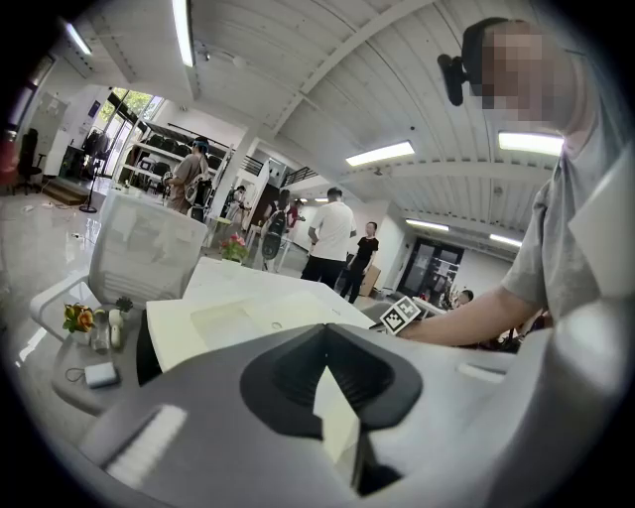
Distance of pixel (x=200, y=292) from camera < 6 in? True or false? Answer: false
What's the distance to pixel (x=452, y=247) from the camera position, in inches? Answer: 162.0 in
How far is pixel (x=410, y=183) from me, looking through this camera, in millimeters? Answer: 2722 mm
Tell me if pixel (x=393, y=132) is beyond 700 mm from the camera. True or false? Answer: true
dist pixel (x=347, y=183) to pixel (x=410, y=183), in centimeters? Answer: 164.8 cm
